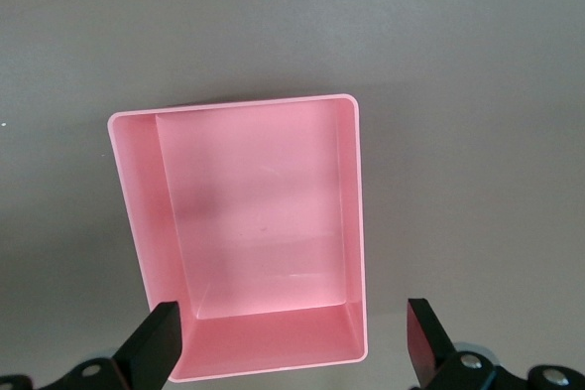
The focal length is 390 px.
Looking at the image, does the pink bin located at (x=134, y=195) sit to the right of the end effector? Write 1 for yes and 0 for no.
0
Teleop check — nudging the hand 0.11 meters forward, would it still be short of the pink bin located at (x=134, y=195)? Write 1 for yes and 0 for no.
1
